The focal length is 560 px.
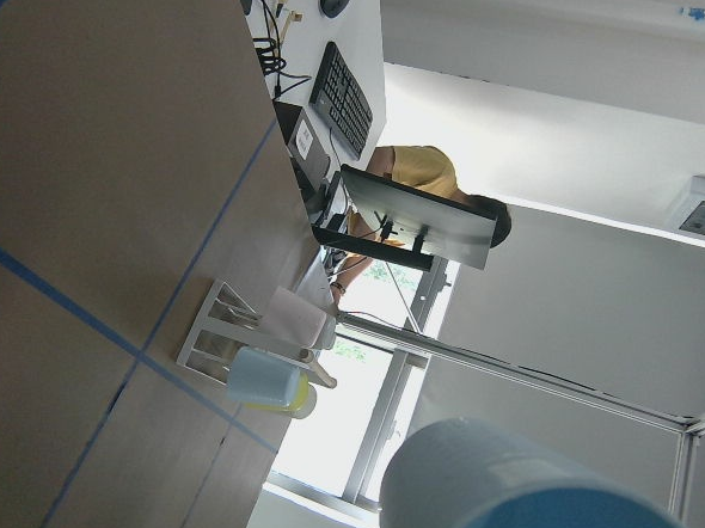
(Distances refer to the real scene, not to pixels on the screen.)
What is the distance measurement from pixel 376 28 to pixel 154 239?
3.505ft

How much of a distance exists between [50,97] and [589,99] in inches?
85.01

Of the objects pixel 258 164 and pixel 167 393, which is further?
pixel 258 164

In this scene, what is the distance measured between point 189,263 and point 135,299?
10.4cm

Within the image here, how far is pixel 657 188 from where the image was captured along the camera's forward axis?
98.07 inches

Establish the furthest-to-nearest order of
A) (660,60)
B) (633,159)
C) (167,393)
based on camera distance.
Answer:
1. (633,159)
2. (660,60)
3. (167,393)

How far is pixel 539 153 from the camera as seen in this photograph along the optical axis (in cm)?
256.3

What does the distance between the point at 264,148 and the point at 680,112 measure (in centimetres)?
192.5

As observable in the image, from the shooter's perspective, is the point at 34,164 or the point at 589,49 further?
the point at 589,49

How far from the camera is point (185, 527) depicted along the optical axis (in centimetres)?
97.0

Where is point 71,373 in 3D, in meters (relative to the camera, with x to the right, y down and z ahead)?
(-0.288, 0.112, 0.565)

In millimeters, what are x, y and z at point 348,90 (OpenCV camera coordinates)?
(-10, -421, 1351)

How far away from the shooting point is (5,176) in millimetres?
429

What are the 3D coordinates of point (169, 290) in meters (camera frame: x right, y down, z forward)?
(-0.231, 0.034, 0.698)

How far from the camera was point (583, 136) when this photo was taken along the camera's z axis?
2.366 meters

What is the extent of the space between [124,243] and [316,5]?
727 mm

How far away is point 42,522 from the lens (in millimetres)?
587

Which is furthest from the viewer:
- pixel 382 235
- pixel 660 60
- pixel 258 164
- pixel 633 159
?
pixel 633 159

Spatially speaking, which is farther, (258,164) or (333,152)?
(333,152)

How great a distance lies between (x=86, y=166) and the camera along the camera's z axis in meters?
0.507

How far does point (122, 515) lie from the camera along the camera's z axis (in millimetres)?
743

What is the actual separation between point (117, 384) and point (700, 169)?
2437mm

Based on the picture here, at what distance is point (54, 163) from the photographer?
472 mm
